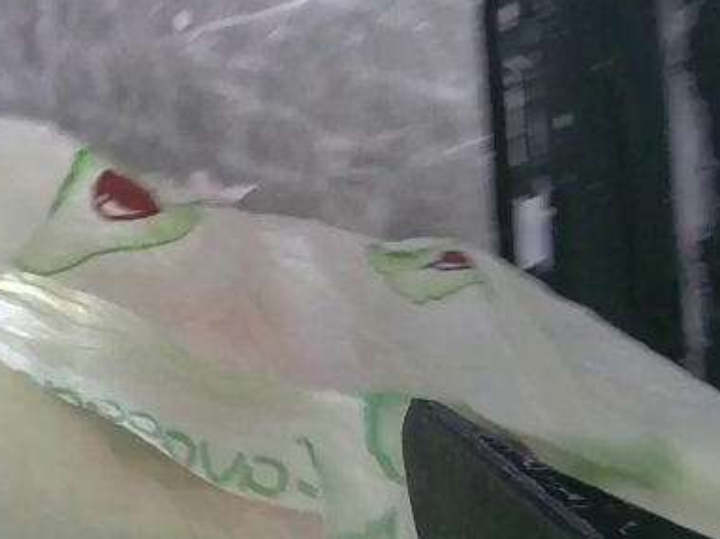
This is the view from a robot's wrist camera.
Depth estimate for the surface at 527,211, please. Reply in plain English. -> Relative to the camera, the surface at 527,211 sits at a depth of 36.4 centimeters.
From where this photo was taken, how far away is the surface at 277,72? Reply in plain English. -> Along the camera's viewing axis, the surface at 277,72 is 38.1 centimeters out.
How far away does the surface at 551,293 sit from the point where this was shot? Reply in plain English. -> From the lens, the surface at 551,293 is about 35.6 centimeters away.
How far does the surface at 531,25 lie from the point of view of this shot? Reply in plain English. -> The surface at 531,25 lies at roughly 36.9 centimeters from the camera.
Could you tell me how far apart the surface at 615,55 and the surface at 277,72 really are? Reply in plain English. -> The real-world distance between the surface at 615,55 and the surface at 277,72 is approximately 14.2 centimeters.
